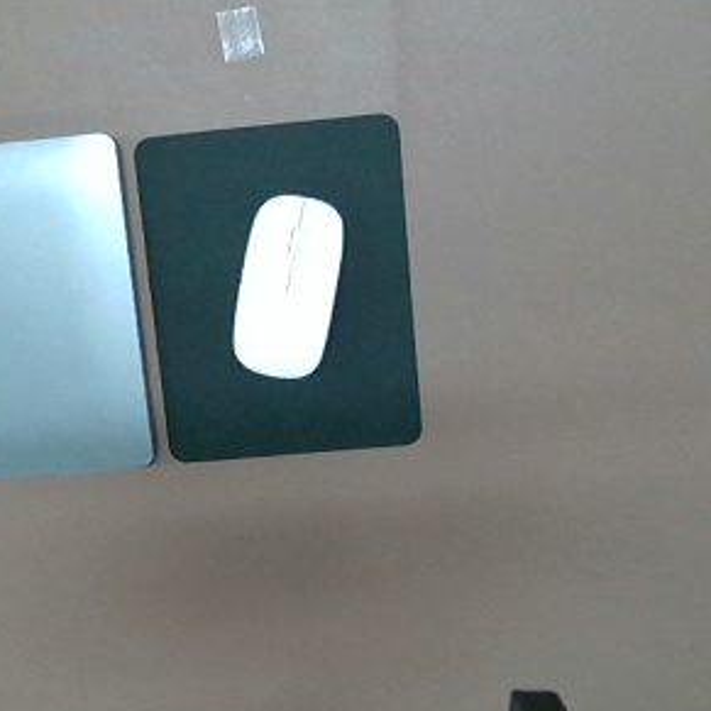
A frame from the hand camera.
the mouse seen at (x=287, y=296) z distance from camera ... 0.59 m
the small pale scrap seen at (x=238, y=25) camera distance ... 0.56 m
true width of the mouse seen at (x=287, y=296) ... 0.06 m
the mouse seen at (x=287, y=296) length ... 0.12 m
